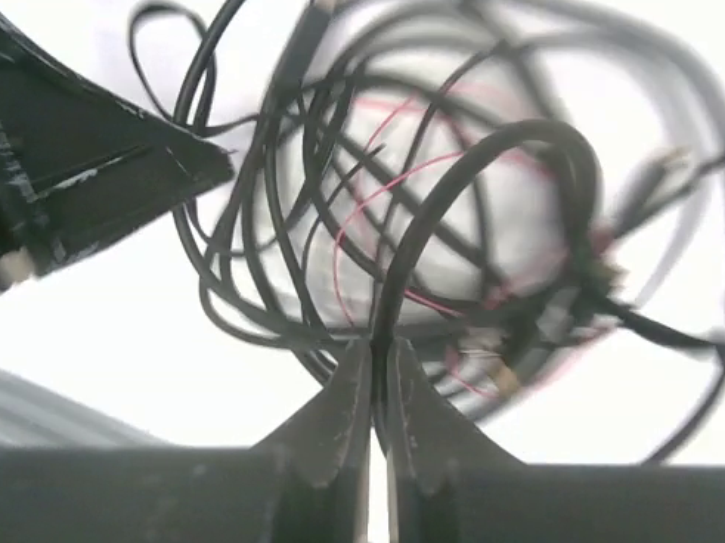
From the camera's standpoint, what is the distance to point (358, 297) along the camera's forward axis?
263 mm

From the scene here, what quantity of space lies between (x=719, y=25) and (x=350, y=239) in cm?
17.6

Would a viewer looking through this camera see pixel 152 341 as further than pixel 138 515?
Yes

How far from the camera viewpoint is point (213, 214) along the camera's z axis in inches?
11.22

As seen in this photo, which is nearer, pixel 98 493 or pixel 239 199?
pixel 98 493

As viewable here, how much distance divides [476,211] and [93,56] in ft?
0.712

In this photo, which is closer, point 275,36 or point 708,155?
point 708,155

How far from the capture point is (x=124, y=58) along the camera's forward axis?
0.302 meters

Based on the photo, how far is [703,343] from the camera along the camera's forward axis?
22.9cm

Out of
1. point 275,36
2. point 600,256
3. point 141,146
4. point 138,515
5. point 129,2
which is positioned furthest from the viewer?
point 129,2

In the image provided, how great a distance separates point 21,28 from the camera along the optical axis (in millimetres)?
319

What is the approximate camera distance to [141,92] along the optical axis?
299mm

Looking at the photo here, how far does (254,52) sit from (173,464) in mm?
278

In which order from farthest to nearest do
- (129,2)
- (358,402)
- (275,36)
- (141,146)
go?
(129,2) → (275,36) → (141,146) → (358,402)

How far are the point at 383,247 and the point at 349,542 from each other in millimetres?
198

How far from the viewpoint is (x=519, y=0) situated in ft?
0.820

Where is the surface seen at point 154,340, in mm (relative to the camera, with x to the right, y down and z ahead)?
(-107, 35, 298)

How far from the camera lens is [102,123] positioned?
19.8 cm

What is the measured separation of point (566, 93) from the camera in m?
0.244

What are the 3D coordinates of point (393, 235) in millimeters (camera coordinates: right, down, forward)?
(14, -17, 257)

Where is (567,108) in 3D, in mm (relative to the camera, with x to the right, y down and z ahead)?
(88, -70, 244)

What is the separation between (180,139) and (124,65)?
108 mm

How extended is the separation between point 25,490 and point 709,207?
25.8cm
